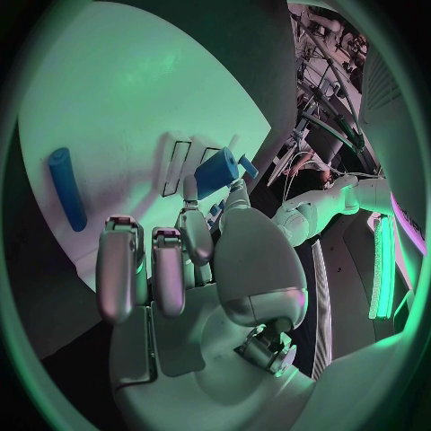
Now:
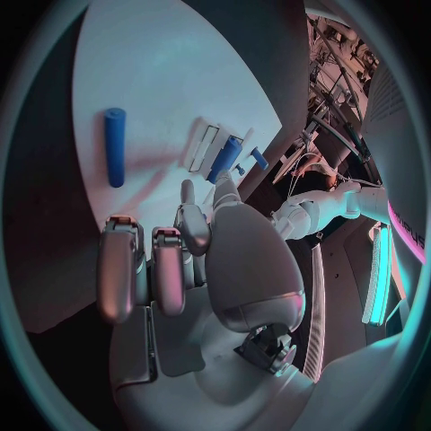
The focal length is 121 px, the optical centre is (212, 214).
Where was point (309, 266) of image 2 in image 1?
[310, 263]
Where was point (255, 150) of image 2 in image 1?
[243, 158]
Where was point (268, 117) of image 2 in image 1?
[255, 119]
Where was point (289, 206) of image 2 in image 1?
[285, 211]
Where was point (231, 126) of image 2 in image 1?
[208, 136]
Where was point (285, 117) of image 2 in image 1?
[274, 117]
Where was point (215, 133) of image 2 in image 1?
[188, 148]
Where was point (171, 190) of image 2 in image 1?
[148, 218]
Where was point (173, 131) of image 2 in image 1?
[135, 156]
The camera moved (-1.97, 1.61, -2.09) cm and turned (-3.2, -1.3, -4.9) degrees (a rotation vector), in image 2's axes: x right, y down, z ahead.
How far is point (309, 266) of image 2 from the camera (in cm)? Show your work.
Same point in image 1: (310, 263)
Lens distortion: too large to triangulate
Depth ≈ 190.6 cm
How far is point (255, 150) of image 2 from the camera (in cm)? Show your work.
Same point in image 1: (243, 158)
Lens distortion: too large to triangulate
Depth ≈ 24.0 cm
